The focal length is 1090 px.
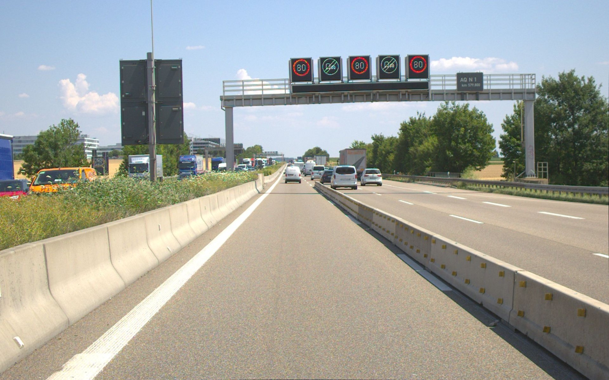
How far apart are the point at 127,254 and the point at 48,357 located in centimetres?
572

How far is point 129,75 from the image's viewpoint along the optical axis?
3164cm

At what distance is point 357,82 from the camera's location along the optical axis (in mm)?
71093

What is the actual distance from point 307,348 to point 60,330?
7.36 ft

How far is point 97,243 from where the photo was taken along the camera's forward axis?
1259cm

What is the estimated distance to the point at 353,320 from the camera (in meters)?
11.2

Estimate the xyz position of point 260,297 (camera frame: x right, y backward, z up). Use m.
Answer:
(-0.51, -13.18, -1.34)

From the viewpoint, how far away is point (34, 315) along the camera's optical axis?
9364mm

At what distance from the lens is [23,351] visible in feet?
27.9

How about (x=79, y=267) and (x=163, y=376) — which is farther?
(x=79, y=267)

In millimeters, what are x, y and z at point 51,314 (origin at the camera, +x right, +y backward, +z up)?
(-2282, -9899, -1160)

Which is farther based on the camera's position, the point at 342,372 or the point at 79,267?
the point at 79,267

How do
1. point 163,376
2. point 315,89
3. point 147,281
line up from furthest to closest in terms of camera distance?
point 315,89, point 147,281, point 163,376

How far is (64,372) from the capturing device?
826cm

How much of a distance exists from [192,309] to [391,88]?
59793 millimetres

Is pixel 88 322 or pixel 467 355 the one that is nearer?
pixel 467 355

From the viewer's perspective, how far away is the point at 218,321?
35.8 feet

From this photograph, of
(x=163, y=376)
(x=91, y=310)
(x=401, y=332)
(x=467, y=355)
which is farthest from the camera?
(x=91, y=310)

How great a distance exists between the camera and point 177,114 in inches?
1252

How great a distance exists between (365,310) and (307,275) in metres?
3.95

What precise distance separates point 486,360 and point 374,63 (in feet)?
207

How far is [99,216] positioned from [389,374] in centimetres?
759

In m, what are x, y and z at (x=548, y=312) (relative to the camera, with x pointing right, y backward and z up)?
(2.12, -9.36, -1.08)
